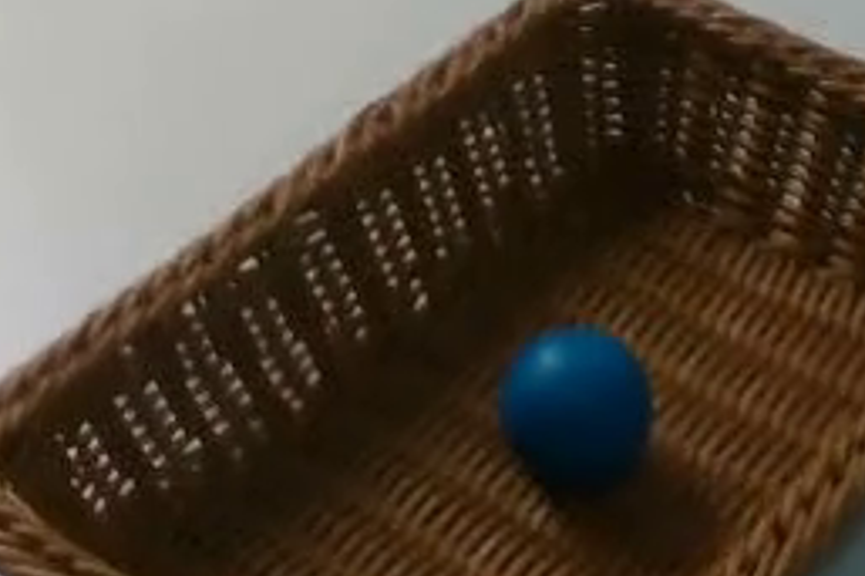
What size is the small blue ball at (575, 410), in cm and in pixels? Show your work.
Actual span ≈ 4.6 cm
Edges: (575, 328), (575, 493)
Span in the image = 493 - 328 = 165 px
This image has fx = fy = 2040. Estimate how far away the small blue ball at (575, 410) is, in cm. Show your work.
Distance from the camera = focal length · actual span / span in the image = 2040 · 4.6 / 165 = 56.9 cm
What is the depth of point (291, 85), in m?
0.73
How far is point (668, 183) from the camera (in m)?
0.68
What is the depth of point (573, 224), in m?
0.67
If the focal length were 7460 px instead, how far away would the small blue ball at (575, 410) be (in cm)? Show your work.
Distance from the camera = focal length · actual span / span in the image = 7460 · 4.6 / 165 = 208.0 cm
